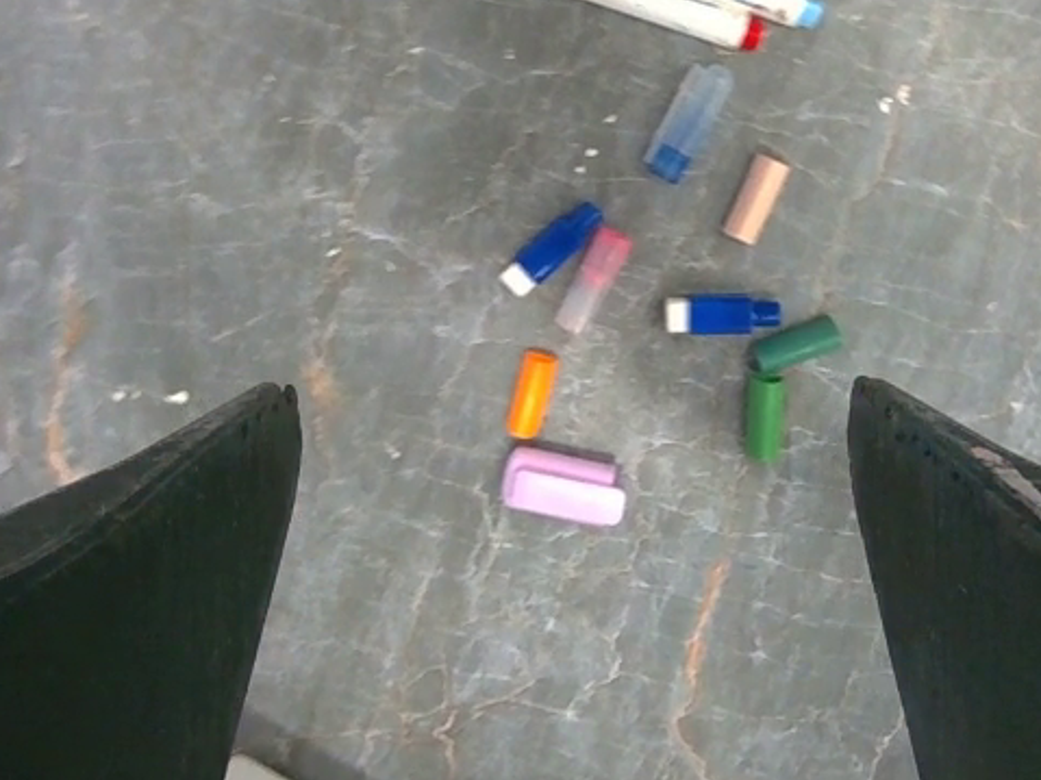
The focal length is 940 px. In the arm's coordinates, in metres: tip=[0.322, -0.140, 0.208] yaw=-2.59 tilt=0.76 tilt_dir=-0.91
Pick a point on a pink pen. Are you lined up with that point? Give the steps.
Pink pen: at (609, 248)
Going straight down, the gripper lands at: (628, 265)
Gap right in the picture ≈ -0.007 m
Gap up in the picture ≈ 0.006 m
Picture right, in the arm's axes = (cos(yaw), sin(yaw)) = (cos(-2.59), sin(-2.59)) = (-0.852, -0.524)
Picture up, in the arm's axes = (-sin(yaw), cos(yaw)) = (0.524, -0.852)
Move = gap right × picture right + gap up × picture up = -0.007 × (-0.852, -0.524) + 0.006 × (0.524, -0.852) = (0.009, -0.001) m
New position = tip + move = (0.322, -0.140) + (0.009, -0.001) = (0.331, -0.141) m
Length of the move = √(0.009² + (-0.001)²) = 0.009 m
Lined up (within 0.02 m)? 0.009 < 0.02, so yes
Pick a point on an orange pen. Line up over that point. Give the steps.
Orange pen: at (531, 394)
Going straight down, the gripper lands at: (628, 265)
Gap right in the picture ≈ -0.036 m
Gap up in the picture ≈ -0.046 m
Picture right, in the arm's axes = (cos(yaw), sin(yaw)) = (cos(-2.59), sin(-2.59)) = (-0.852, -0.524)
Picture up, in the arm's axes = (-sin(yaw), cos(yaw)) = (0.524, -0.852)
Move = gap right × picture right + gap up × picture up = -0.036 × (-0.852, -0.524) + (-0.046) × (0.524, -0.852) = (0.007, 0.058) m
New position = tip + move = (0.322, -0.140) + (0.007, 0.058) = (0.329, -0.082) m
Length of the move = √(0.007² + 0.058²) = 0.058 m
Lined up before the move (within 0.02 m)? 0.058 ≥ 0.02, so no
